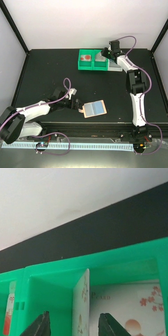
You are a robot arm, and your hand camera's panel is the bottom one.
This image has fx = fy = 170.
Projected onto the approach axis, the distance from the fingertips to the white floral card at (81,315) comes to 31 mm.
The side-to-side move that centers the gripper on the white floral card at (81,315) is 6 mm right.
